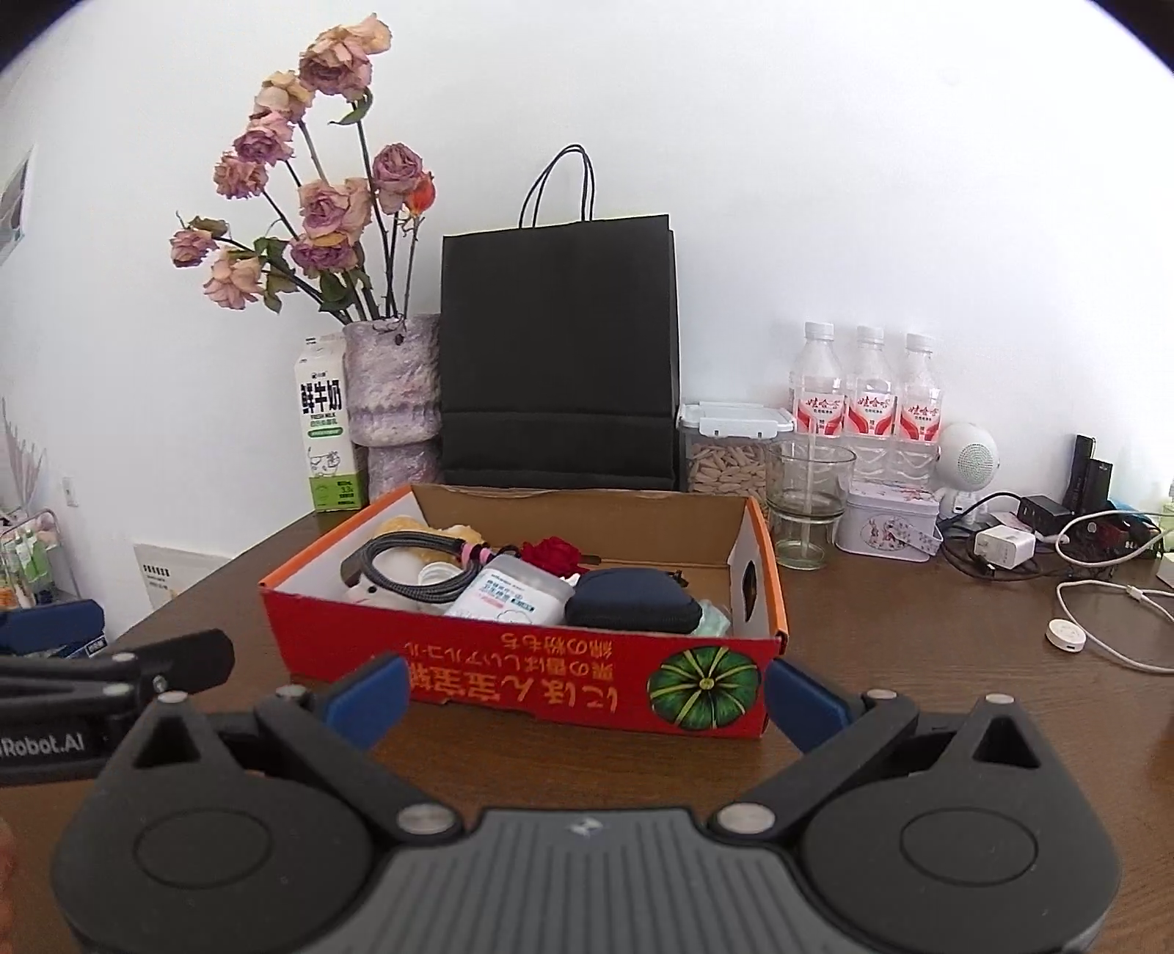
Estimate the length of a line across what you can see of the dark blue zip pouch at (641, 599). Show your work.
Physical span ≈ 6.7 cm
Edge pixels: (571, 596), (698, 603)
Span in the image = √((698 - 571)² + (603 - 596)²) = 127 px
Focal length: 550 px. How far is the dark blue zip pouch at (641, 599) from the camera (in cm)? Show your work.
Depth = focal length × physical span / span in the image = 550 × 6.7 / 127 = 29.0 cm
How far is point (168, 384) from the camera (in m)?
0.797
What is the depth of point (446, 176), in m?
0.579
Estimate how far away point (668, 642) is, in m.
0.263
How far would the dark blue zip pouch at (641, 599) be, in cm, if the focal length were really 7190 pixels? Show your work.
Depth = focal length × physical span / span in the image = 7190 × 6.7 / 127 = 379.3 cm
